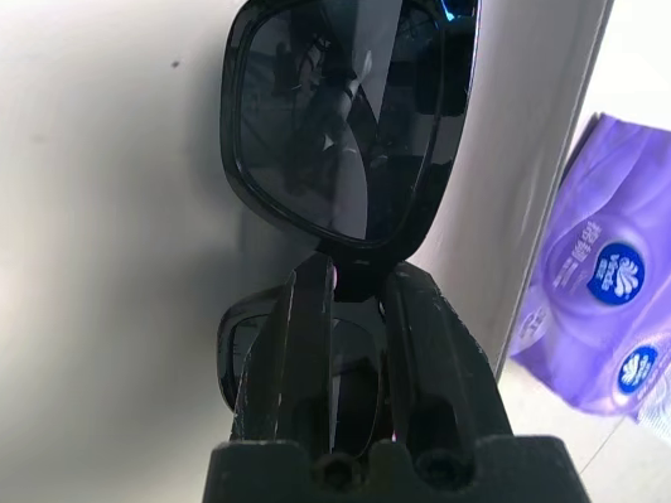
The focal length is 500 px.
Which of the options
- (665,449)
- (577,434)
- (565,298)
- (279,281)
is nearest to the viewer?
(279,281)

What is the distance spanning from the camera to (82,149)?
0.13m

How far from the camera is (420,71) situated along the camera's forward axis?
0.10 metres

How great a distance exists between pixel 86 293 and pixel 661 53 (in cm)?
26.4

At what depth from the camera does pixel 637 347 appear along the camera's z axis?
210mm

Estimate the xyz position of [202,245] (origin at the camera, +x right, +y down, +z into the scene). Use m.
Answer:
(-0.043, -0.002, 0.161)

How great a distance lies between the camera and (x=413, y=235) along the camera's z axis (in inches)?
4.53

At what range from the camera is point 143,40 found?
0.13 m

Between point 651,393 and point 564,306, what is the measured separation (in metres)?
0.06

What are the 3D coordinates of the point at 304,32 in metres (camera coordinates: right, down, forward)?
(-0.006, -0.046, 0.101)

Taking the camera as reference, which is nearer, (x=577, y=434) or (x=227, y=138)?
(x=227, y=138)

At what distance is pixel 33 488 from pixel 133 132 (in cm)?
13.0

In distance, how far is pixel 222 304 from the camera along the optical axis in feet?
0.58

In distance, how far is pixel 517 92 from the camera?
0.547 ft

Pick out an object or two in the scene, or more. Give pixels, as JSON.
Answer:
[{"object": "glasses", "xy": [331, 119]}]

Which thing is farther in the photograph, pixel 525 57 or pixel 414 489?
pixel 525 57

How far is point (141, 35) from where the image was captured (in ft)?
0.41

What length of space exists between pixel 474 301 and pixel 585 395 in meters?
0.07
